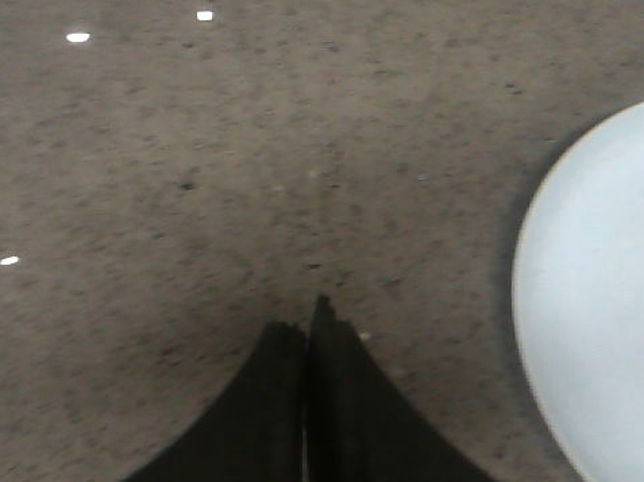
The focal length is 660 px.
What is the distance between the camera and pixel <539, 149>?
About 28 cm.

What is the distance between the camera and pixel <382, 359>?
About 26 cm.

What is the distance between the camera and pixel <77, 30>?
About 29 cm.

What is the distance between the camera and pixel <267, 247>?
About 27 cm.

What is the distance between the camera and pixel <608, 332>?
About 26 cm.

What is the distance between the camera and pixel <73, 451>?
About 25 cm.

